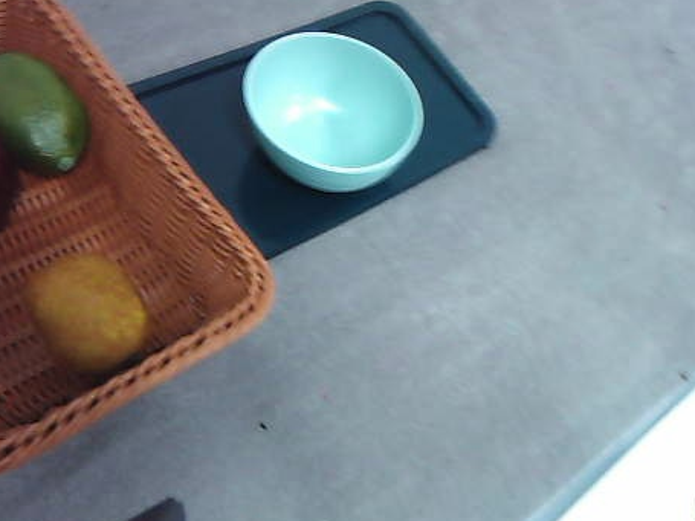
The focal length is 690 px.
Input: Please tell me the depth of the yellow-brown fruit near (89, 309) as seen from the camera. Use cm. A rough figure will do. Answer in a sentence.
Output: The z-distance from the camera to the yellow-brown fruit near (89, 309) is 37 centimetres.
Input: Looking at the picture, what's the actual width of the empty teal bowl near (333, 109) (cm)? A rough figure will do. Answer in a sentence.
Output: The empty teal bowl near (333, 109) has a width of 12 centimetres.
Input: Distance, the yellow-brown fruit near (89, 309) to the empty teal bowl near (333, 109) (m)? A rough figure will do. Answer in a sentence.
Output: The distance from the yellow-brown fruit near (89, 309) to the empty teal bowl near (333, 109) is 0.25 metres.
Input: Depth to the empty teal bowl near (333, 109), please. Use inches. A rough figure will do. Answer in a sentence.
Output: The camera sees the empty teal bowl near (333, 109) at a depth of 21 inches.
